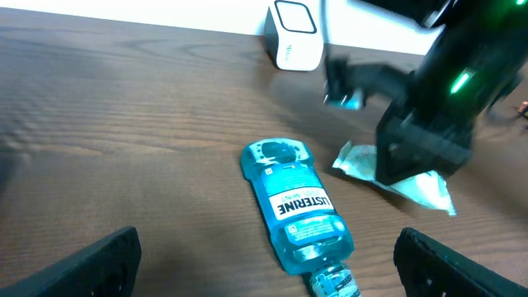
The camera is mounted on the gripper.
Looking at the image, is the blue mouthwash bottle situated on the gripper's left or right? Horizontally, the blue mouthwash bottle is offset from the gripper to the right.
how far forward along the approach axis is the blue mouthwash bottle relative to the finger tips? Projected onto the approach axis, the distance from the fingertips to the blue mouthwash bottle comes to 8.9 centimeters.
